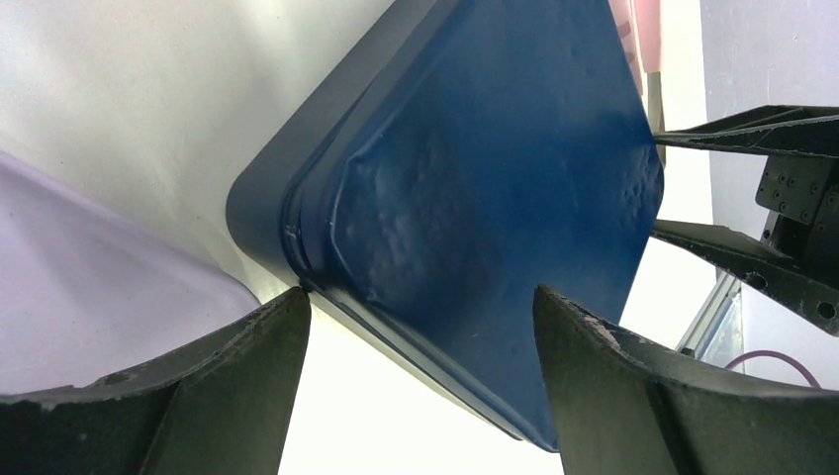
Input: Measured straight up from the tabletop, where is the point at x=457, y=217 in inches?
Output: 2.6 in
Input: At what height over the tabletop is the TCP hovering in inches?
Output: 2.2 in
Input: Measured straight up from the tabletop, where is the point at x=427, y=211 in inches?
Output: 2.6 in
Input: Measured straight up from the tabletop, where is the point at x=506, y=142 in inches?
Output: 2.5 in
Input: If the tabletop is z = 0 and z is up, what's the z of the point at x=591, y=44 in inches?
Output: 2.5 in
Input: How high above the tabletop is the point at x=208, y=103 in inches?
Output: 0.0 in
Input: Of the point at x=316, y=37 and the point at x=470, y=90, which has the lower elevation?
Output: the point at x=316, y=37
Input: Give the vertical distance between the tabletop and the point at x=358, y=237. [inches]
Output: 2.6 in
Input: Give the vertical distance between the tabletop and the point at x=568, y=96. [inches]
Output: 2.5 in
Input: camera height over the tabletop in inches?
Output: 6.6 in
